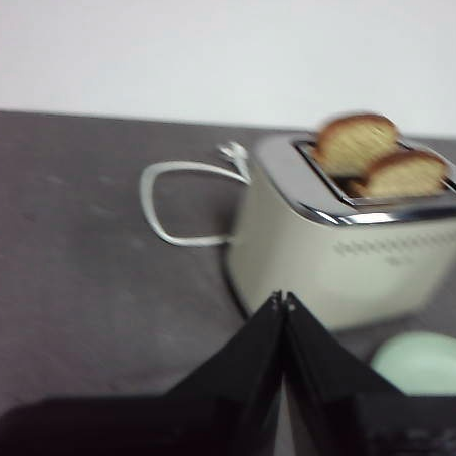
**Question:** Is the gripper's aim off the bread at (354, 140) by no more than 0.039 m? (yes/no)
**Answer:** no

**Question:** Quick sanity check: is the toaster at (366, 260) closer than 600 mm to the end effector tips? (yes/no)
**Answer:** yes

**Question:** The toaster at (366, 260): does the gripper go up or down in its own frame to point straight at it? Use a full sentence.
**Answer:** To aim directly at the toaster at (366, 260), the end effector must shift, in its own frame, down.

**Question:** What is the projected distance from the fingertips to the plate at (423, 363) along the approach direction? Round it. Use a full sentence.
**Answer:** The fingertips would draw level with the plate at (423, 363) after a forward move of 32 cm.

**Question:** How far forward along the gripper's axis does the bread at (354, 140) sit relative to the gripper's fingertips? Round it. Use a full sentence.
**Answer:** The axial distance from the jaws to the bread at (354, 140) is 36 cm.

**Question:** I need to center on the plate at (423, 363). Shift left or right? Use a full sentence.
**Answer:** To line up with the plate at (423, 363), the gripper must shift right.

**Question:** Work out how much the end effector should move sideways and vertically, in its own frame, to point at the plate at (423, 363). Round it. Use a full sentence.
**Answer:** The sideways and vertical offset from the gripper's axis to the plate at (423, 363) is 16 cm to the right and 26 cm down.

